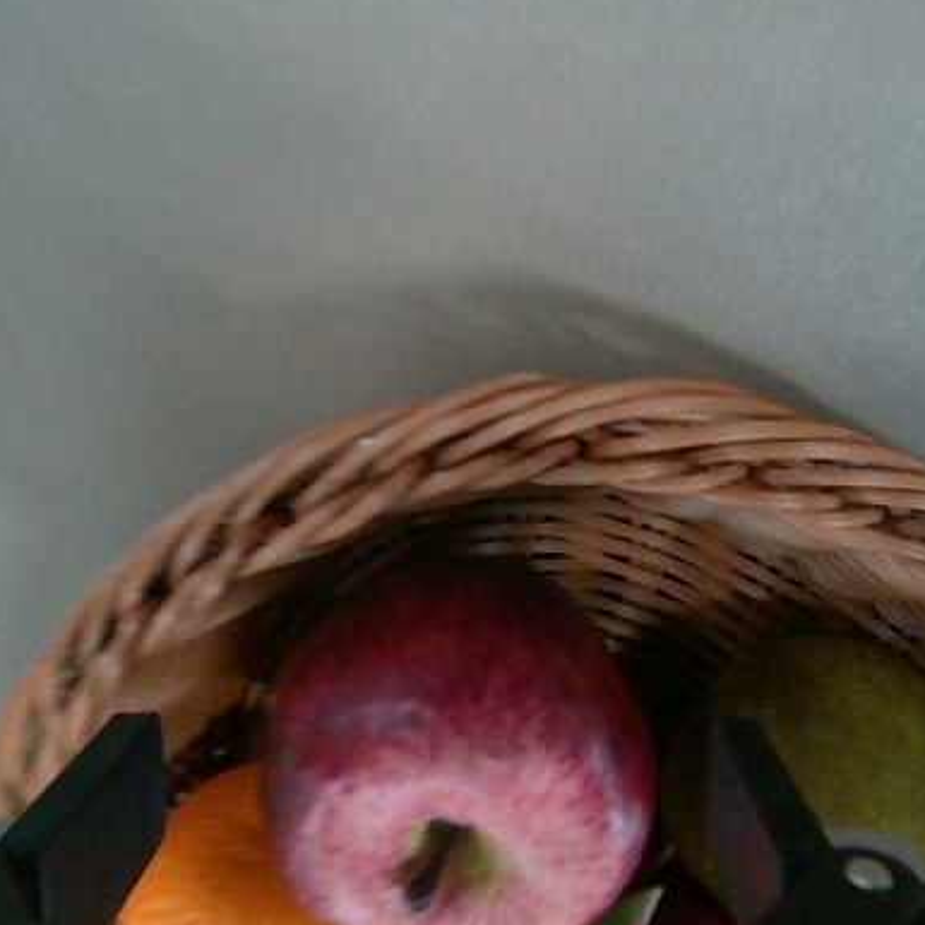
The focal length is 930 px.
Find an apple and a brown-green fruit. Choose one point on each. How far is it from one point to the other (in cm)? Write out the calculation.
Apple: pixel (464, 774), depth ≈ 15.1 cm
Brown-green fruit: pixel (863, 731), depth ≈ 19.5 cm
Difference across the image ≈ 8.3 cm
Depth difference = 19.5 - 15.1 = 4.4 cm
Straight-line distance = √(difference across the image² + depth difference²) = √(8.3² + 4.4²) = 9.4 cm
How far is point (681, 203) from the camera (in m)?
0.207
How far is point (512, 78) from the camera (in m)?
0.200
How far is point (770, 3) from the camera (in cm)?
19.4
